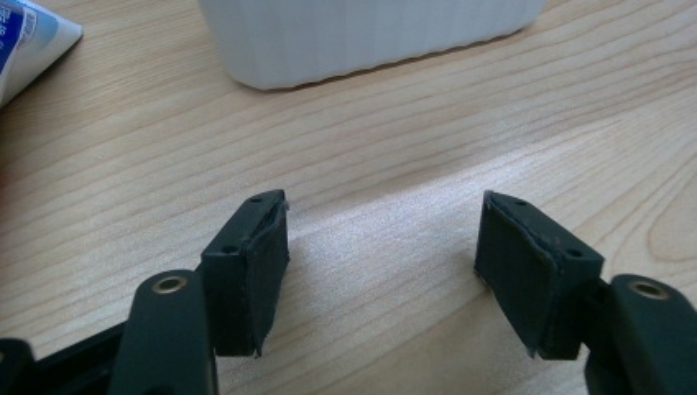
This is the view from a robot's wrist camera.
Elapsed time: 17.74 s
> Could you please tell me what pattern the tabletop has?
Wood grain lines
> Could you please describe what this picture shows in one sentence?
A black two-fingered gripper is open above a light wooden surface, with a pale container and part of a blue-and-white package near the top edge.
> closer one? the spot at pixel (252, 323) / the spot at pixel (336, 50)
the spot at pixel (252, 323)
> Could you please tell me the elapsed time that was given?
17.74 s
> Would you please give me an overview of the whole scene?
The view looks down at a light wood-grain surface, with the two dark fingers of a gripper held apart in the foreground. A whitish container is partly visible at the top, and a blue-and-white package pokes in at the upper left. Nothing is held between the fingers.
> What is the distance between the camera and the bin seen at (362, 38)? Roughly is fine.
approx. 130 mm
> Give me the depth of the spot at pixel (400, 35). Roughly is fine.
approx. 134 mm
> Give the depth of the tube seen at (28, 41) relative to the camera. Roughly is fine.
approx. 132 mm
